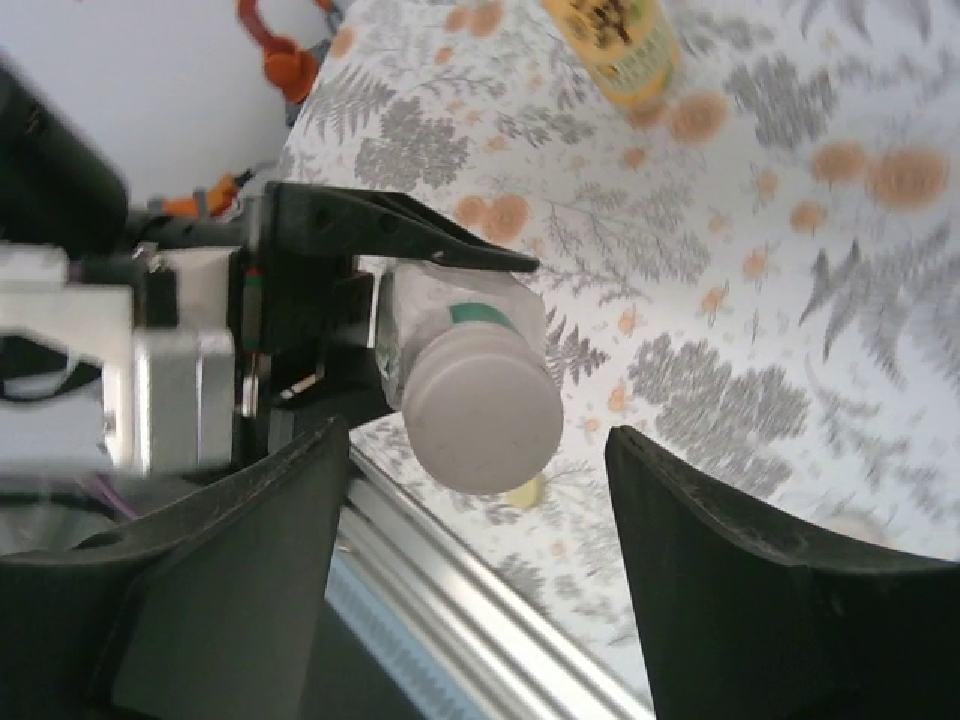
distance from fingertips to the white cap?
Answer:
1.2 cm
